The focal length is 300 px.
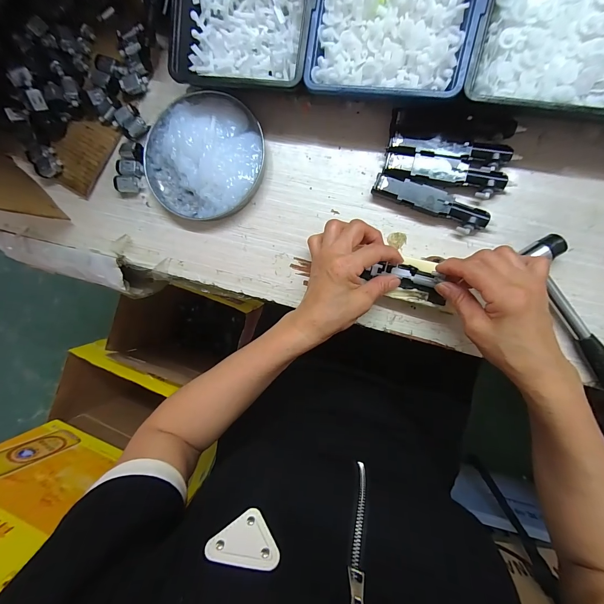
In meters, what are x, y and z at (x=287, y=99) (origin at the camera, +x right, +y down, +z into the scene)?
(-0.016, -0.233, 0.340)

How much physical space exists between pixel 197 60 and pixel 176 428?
383 mm

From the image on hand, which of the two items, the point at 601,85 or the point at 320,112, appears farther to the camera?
the point at 320,112

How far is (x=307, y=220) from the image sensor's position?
34.0 centimetres

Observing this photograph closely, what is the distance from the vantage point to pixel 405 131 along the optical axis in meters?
0.30

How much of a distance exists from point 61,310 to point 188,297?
0.70m

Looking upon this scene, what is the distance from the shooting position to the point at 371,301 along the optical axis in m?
0.27

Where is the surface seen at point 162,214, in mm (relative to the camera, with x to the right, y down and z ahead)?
(-175, -110, 370)

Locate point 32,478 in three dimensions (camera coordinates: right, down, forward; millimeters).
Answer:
(-498, 327, 546)

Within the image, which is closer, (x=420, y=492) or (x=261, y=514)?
(x=261, y=514)

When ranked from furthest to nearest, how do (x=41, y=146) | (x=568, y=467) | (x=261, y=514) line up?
(x=41, y=146) → (x=568, y=467) → (x=261, y=514)

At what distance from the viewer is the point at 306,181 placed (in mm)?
341

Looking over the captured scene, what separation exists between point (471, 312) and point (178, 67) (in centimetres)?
38.0

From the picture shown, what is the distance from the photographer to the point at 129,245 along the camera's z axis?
14.85 inches

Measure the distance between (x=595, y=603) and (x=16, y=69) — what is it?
29.62 inches

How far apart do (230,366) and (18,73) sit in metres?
0.42

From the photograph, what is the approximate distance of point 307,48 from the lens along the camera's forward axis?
0.28 meters

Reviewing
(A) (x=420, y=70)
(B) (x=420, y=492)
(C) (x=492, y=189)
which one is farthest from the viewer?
(B) (x=420, y=492)

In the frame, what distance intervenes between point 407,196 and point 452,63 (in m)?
0.11

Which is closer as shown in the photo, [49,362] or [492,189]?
[492,189]

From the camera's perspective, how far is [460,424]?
1.410 ft

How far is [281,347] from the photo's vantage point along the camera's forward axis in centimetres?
28.2

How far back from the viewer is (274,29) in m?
0.31
